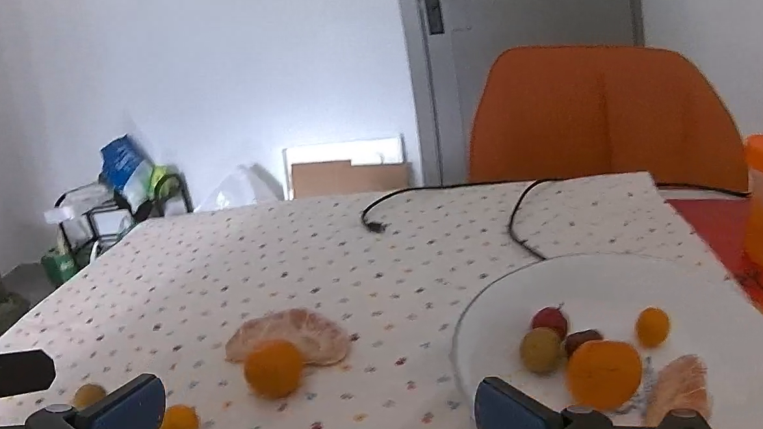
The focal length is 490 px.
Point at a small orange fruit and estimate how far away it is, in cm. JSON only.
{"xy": [272, 368], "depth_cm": 29.0}
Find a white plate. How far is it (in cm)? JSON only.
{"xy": [601, 289], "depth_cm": 29.1}
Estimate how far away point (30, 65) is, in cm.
189.8
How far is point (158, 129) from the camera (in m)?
1.93
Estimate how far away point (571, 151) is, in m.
0.66
